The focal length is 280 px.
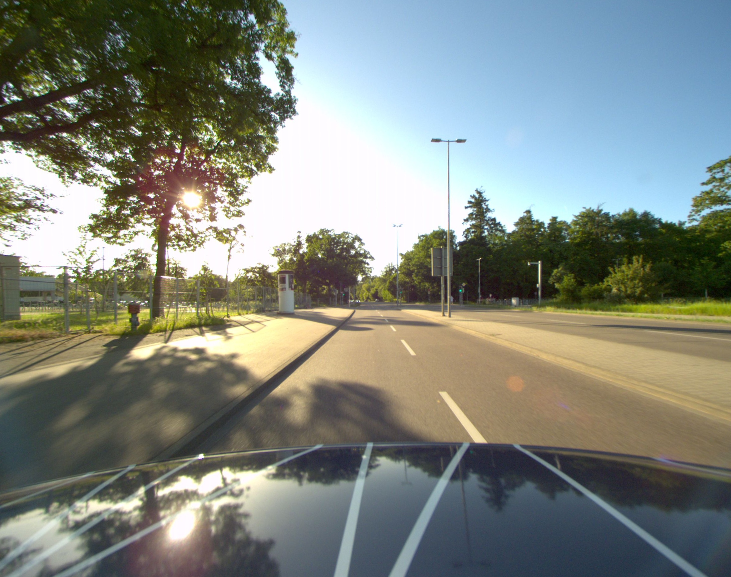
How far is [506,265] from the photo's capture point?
5794 centimetres

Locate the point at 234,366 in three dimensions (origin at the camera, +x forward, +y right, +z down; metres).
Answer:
(6.68, -3.06, 1.86)

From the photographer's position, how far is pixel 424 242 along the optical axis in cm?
7322

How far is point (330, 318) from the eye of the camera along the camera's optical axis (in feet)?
76.0

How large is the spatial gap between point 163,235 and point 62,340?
9640 mm

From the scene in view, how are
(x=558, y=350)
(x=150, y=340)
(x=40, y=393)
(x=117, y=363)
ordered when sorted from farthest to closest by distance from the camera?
(x=150, y=340) > (x=558, y=350) > (x=117, y=363) > (x=40, y=393)

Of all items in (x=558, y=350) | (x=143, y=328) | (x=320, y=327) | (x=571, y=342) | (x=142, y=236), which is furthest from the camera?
(x=142, y=236)

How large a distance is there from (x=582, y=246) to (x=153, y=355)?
88267mm

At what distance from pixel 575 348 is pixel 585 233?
82011 millimetres

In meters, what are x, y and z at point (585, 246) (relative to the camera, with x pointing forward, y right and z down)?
(69.35, 54.07, -10.23)

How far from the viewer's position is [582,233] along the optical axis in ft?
231

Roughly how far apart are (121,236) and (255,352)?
675 inches

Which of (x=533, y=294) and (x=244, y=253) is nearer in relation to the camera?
(x=533, y=294)

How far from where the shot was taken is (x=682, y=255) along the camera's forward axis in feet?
207

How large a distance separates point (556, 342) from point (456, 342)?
10.7ft

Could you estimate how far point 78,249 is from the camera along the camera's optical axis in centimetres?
2156

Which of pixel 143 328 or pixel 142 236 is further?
pixel 142 236

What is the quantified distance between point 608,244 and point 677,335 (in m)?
70.4

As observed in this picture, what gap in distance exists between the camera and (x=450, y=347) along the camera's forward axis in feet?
31.8

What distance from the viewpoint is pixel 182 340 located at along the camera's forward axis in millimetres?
10711

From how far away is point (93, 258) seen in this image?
22.2 metres

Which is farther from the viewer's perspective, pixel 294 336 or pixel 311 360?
pixel 294 336

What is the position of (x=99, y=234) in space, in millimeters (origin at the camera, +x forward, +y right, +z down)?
(19193, -17419, -3522)
